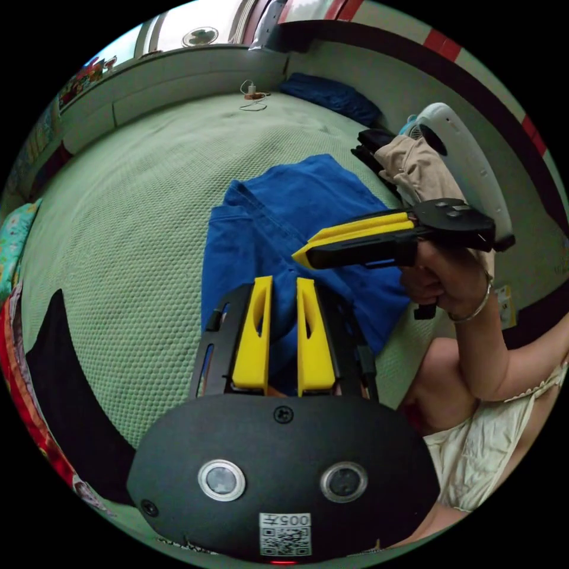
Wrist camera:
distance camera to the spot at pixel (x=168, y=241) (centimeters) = 20.1
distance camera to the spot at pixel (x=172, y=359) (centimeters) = 16.0
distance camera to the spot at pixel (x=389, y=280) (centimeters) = 24.9
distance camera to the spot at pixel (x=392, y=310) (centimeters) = 23.3
